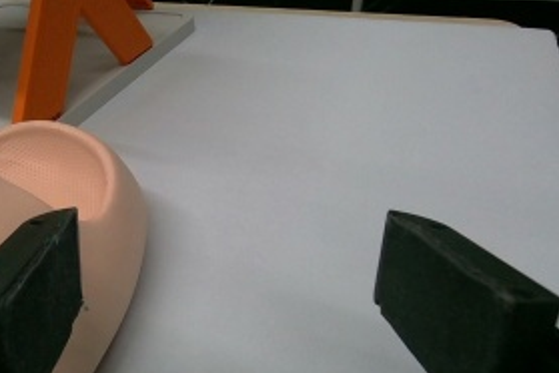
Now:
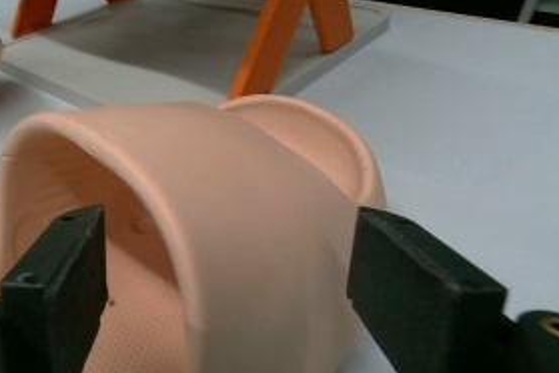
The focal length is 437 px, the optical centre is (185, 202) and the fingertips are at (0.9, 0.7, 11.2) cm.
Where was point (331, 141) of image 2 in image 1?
[87, 158]
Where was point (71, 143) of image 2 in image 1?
out of view
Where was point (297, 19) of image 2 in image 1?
[72, 37]
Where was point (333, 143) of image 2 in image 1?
[89, 160]
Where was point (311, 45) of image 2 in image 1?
[113, 57]
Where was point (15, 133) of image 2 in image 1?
out of view
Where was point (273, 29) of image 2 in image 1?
[42, 51]
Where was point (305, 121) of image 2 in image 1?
[64, 142]
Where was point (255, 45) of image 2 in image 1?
[25, 70]
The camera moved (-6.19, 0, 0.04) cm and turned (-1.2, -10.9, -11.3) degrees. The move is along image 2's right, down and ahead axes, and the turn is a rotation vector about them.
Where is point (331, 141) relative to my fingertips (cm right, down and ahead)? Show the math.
In image 1: (87, 158)
Lens distortion: small
With the camera's turn undone = (87, 158) rotated by (1.2, 10.9, 11.3) degrees = (182, 140)
Disparity in x = 182 - 331 = -149 px
Pixels from centre = 182 - 185 = -3 px
Depth = (focal length * move right - pixels from centre * move ahead) / disparity = (437 * (-6.19) - (-3) * 0.04) / (-149) = (-2705.03 - (-0.12)) / (-149) = -2704.91 / (-149) = 18.2 cm
Right of the camera = (x - centre x) * depth / focal length = (331 - 185) * 18.2 / 437 = 6.1 cm
Down from the camera = (y - centre y) * depth / focal length = (141 - 202) * 18.2 / 437 = -2.5 cm
Offset = (right, down, depth) - fingertips = (6.1, -2.5, 18.2) - (0.9, 0.7, 11.2) = (5.2, -3.2, 7.0) cm
Between the fingers? no
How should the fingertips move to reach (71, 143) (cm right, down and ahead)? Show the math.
In image 1: out of view, so can't triangulate
Depth ≈ 13.0 cm
Right of the camera = (x - centre x) * depth / focal length = (71 - 185) * 13.0 / 437 = -3.4 cm
Down from the camera = (y - centre y) * depth / focal length = (143 - 202) * 13.0 / 437 = -1.8 cm
Offset = (right, down, depth) - fingertips = (-3.4, -1.8, 13.0) - (0.9, 0.7, 11.2) = (-4.3, -2.5, 1.8) cm
Between the fingers? no
